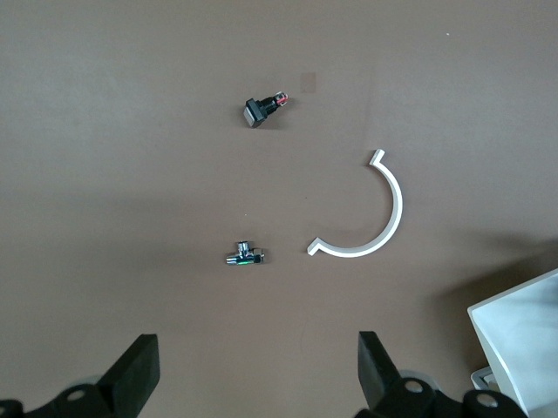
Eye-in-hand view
Ranking the spot at pixel [413, 275] and the spot at pixel [363, 382] by depth, the farther comes out as the spot at pixel [413, 275].
The spot at pixel [392, 281] is at a depth of 56 centimetres.
The offset in depth of the spot at pixel [268, 351] relative to the spot at pixel [343, 92] is 8 centimetres.
The z-distance from the camera to the spot at pixel [53, 324] is 57 centimetres.
Along the camera's viewing axis, the spot at pixel [480, 368] is 58 centimetres out.
The actual distance between the spot at pixel [480, 368] and the spot at pixel [413, 275] is close to 22 centimetres.
